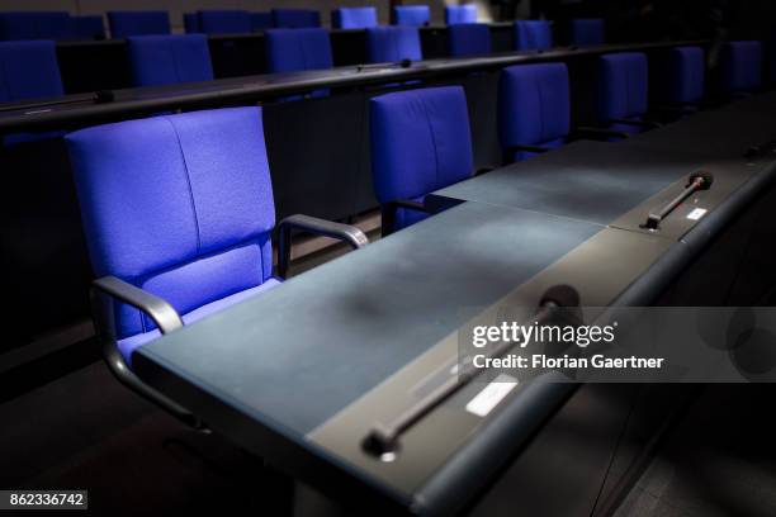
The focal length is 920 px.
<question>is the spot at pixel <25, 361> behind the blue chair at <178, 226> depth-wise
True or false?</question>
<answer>true</answer>
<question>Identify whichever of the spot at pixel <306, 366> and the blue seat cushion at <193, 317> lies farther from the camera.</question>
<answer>blue seat cushion at <193, 317></answer>
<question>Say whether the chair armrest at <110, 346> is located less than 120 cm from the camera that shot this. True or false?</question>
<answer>false</answer>
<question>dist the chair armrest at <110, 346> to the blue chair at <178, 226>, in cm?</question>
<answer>33.2</answer>
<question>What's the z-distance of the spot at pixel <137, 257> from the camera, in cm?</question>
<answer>217.8</answer>
